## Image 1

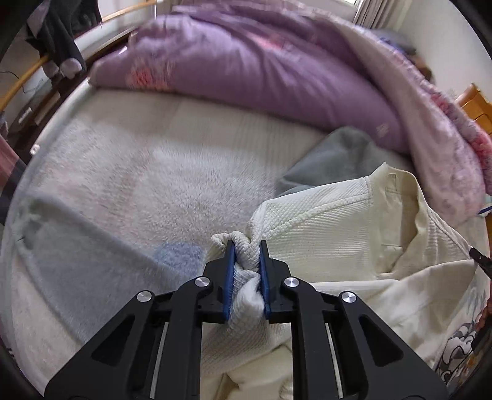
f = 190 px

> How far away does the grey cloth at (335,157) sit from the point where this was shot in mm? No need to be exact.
Looks like 284 mm.
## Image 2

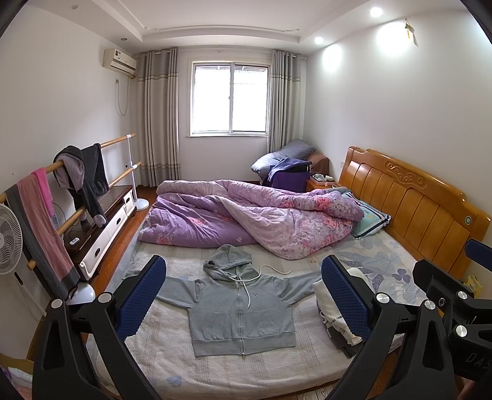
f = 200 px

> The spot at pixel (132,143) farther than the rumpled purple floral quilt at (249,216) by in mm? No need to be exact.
The spot at pixel (132,143) is 1544 mm farther back.
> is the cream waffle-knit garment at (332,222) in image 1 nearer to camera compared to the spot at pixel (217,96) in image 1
Yep
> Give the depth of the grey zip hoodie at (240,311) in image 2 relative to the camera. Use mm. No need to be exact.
About 759 mm from the camera.
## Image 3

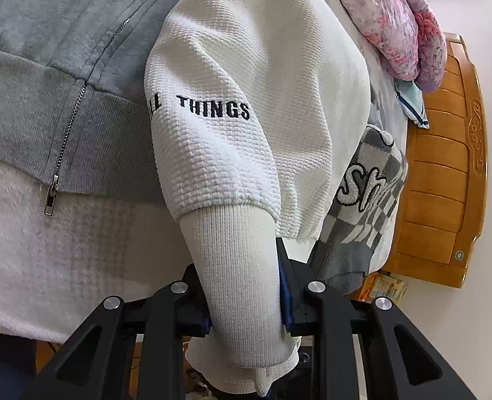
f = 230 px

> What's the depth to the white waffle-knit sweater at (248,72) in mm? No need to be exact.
The depth is 111 mm.
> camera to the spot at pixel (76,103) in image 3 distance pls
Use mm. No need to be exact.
Looks like 122 mm.
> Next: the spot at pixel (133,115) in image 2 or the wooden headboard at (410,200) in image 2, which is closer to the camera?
The wooden headboard at (410,200) in image 2 is closer.
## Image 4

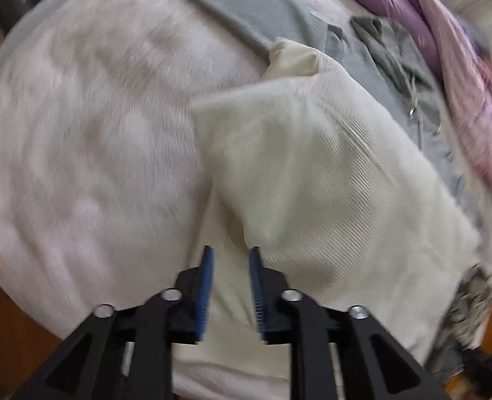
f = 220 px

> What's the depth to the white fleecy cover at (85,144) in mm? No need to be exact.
Depth: 170 mm.
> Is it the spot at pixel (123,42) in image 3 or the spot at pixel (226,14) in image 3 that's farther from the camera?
My answer is the spot at pixel (123,42) in image 3.
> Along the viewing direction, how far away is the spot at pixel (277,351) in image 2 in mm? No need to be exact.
It's 576 mm away.
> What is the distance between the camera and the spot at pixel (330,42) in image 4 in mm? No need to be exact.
Somewhere near 280 mm.
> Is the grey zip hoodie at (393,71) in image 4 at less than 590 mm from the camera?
Yep
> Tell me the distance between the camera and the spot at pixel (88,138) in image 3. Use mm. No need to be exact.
Estimated at 138 mm.
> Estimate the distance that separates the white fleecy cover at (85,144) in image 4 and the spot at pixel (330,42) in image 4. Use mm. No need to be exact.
roughly 377 mm
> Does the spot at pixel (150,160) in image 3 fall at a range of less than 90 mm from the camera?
Nope
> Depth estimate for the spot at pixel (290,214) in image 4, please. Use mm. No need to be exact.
Roughly 159 mm.
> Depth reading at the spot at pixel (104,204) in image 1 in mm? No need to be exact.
Its depth is about 211 mm.
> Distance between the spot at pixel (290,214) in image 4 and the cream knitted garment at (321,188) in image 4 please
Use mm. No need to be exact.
31 mm or so.
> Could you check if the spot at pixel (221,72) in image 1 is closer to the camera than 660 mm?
Yep
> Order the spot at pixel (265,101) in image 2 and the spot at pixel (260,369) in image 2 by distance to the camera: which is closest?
Should be the spot at pixel (260,369) in image 2.
